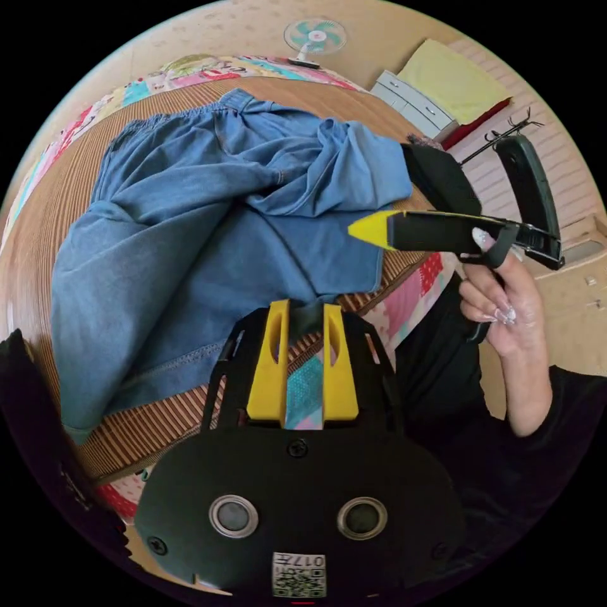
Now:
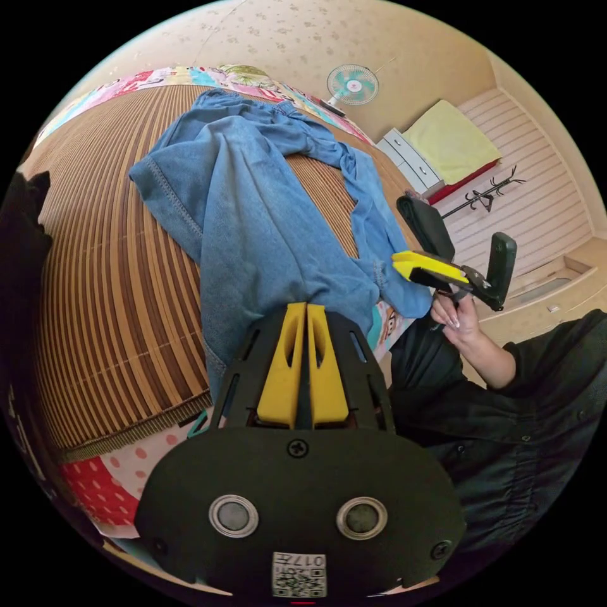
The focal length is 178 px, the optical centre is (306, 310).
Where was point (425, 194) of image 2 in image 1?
[437, 138]
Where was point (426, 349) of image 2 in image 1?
[437, 359]
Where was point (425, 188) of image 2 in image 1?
[438, 130]
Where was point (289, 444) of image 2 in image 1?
on the gripper
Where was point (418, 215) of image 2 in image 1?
[427, 171]
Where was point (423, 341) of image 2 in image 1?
[434, 348]
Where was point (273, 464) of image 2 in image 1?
on the gripper
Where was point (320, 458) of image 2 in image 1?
on the gripper
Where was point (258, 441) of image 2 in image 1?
on the gripper
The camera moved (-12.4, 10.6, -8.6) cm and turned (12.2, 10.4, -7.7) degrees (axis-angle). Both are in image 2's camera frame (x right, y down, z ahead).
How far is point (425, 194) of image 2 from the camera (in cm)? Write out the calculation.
In image 1: (437, 138)
Lens distortion: too large to triangulate
Depth by eye: about 155.9 cm
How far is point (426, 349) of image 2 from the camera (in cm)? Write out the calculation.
In image 1: (437, 359)
Lens distortion: too large to triangulate
Depth by eye: about 42.8 cm
